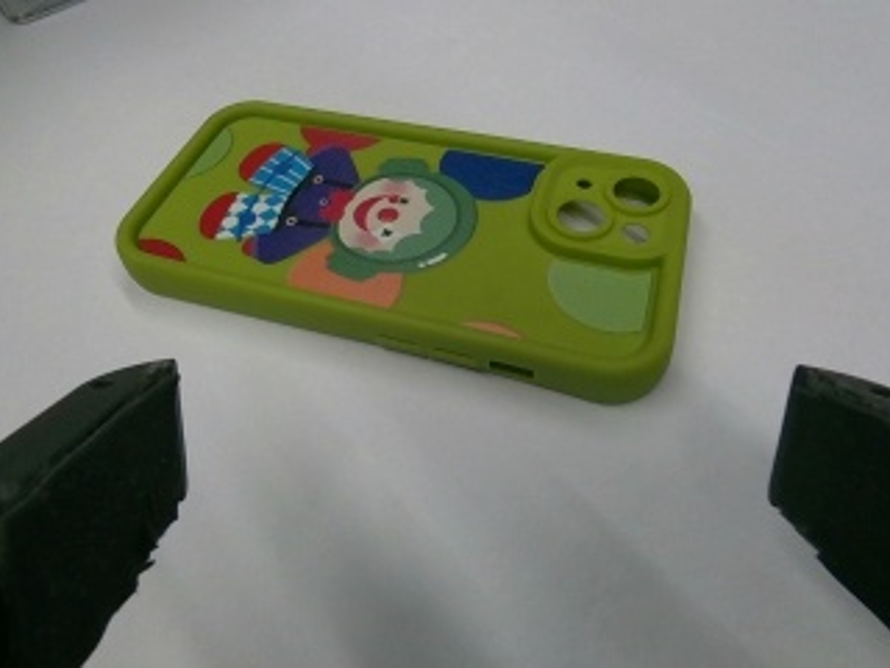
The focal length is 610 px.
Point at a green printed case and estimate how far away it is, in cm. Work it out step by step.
Position in the image: (476, 251)
Opposite edges: (152, 186), (679, 292)
Size in pixels = √((679 - 152)² + (292 - 186)²) = 538 px
Actual size ≈ 14.9 cm
Depth = focal length · actual size / size in pixels = 610 · 14.9 / 538 = 16.9 cm
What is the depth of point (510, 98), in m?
0.213
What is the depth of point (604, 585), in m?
0.118
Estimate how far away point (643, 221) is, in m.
0.158
